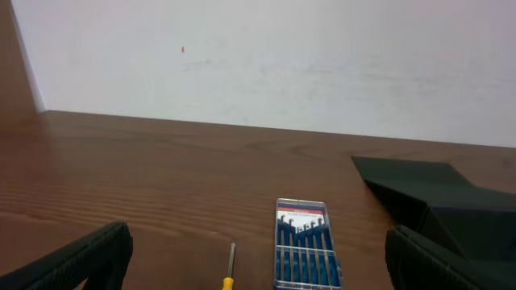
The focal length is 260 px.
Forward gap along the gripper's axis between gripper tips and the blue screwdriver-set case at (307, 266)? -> Approximately 124 millimetres.
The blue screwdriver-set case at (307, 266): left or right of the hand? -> From what I can see, right.
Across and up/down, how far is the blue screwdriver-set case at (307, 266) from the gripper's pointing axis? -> It's 52 millimetres right and 167 millimetres down.
